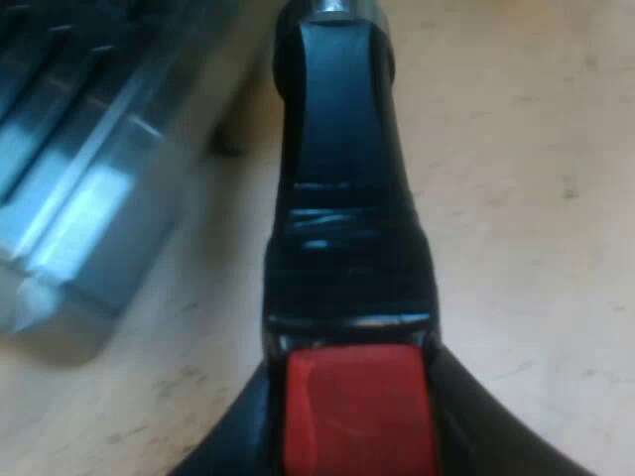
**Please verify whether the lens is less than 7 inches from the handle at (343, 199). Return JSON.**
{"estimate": true}

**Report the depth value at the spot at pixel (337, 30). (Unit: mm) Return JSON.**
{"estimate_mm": 131}

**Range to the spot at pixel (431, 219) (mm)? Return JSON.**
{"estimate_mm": 270}

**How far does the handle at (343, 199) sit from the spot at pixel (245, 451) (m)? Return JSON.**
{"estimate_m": 0.048}

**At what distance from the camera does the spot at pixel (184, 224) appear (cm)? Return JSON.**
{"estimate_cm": 25.3}

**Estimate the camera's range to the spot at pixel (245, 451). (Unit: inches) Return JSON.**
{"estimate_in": 3.3}

